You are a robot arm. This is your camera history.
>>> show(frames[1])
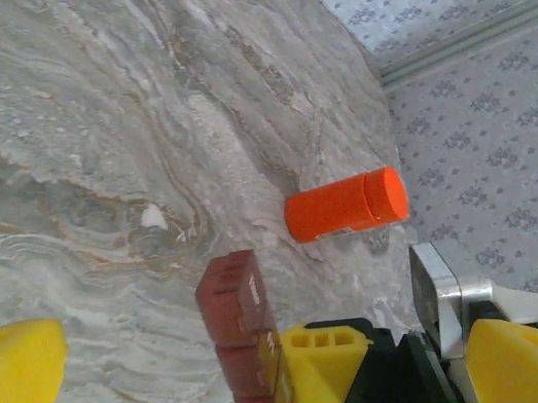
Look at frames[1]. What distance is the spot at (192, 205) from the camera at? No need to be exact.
315 millimetres.

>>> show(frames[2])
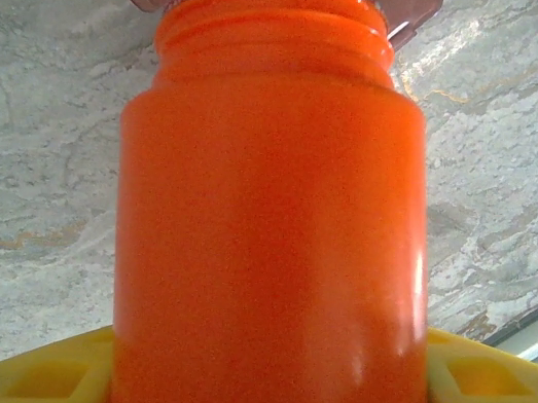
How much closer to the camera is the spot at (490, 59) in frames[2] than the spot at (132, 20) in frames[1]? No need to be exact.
184 millimetres.

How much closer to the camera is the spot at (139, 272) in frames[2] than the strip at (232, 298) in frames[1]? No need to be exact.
102 millimetres.

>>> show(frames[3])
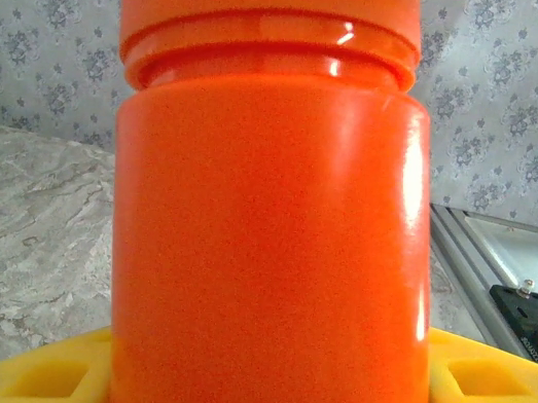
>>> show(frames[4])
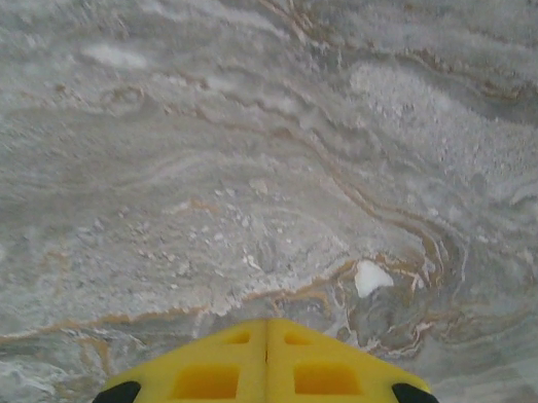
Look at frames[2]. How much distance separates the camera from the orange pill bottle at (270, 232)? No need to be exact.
53 millimetres.

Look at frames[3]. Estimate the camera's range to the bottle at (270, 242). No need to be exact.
49 millimetres.

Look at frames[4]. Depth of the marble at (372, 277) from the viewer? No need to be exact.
214 millimetres.

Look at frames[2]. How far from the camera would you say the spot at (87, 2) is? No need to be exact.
100 millimetres.

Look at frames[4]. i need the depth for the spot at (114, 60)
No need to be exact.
211 millimetres.

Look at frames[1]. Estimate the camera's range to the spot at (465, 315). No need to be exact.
166 millimetres.

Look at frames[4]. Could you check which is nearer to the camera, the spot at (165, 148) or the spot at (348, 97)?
The spot at (165, 148).

